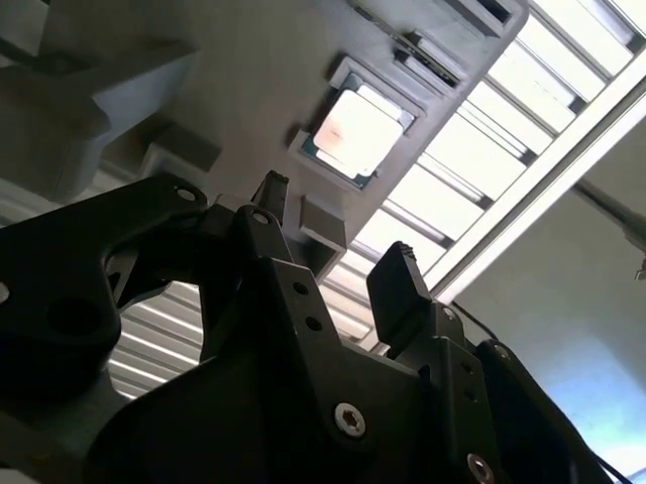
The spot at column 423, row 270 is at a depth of 0.310 meters.
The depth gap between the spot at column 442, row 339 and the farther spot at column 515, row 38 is 0.120 meters.
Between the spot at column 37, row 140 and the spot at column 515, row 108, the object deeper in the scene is the spot at column 515, row 108.
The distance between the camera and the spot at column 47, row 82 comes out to 0.108 meters.
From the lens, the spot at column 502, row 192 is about 0.276 meters away.
